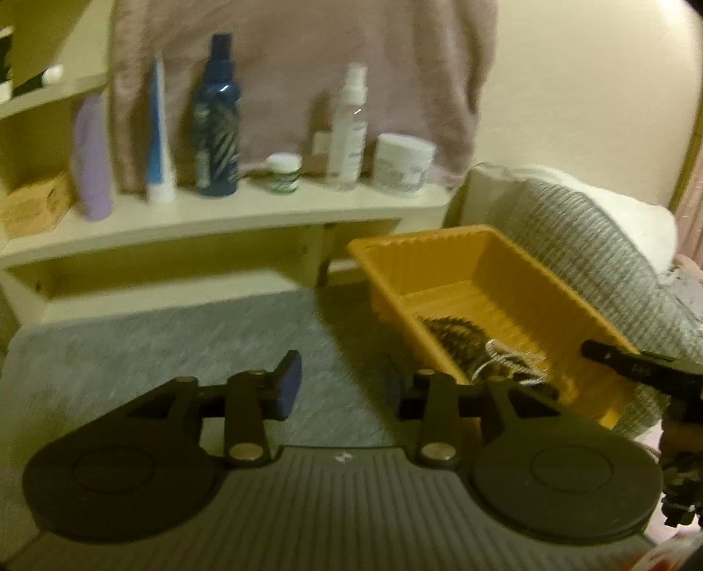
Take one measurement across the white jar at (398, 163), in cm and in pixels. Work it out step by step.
Physical span ≈ 5.9 cm
Edge pixels: (373, 159), (429, 169)
Apparent span = √((429 − 373)² + (169 − 159)²) = 57 px
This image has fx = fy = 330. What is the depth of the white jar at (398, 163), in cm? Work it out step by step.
Distance = focal length × physical span / apparent span = 330 × 5.9 / 57 = 34.2 cm
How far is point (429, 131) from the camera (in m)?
0.362
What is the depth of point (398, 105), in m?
0.327
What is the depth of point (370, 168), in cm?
35.8
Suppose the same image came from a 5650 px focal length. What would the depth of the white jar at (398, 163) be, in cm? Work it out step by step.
Distance = focal length × physical span / apparent span = 5650 × 5.9 / 57 = 584.8 cm
